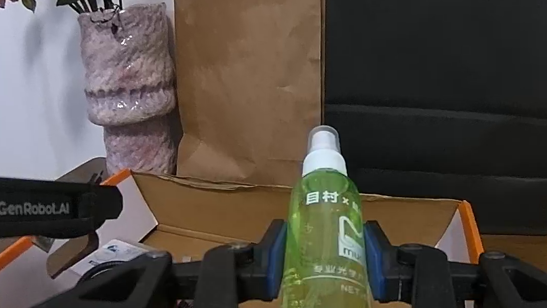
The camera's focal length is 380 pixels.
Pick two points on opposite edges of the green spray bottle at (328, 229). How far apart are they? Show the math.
Actual span ≈ 2.6 cm
Edge pixels: (287, 229), (362, 229)
Span in pixels = 362 - 287 = 75 px
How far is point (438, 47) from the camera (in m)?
0.333
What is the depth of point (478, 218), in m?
0.371
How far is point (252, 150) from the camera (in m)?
0.447
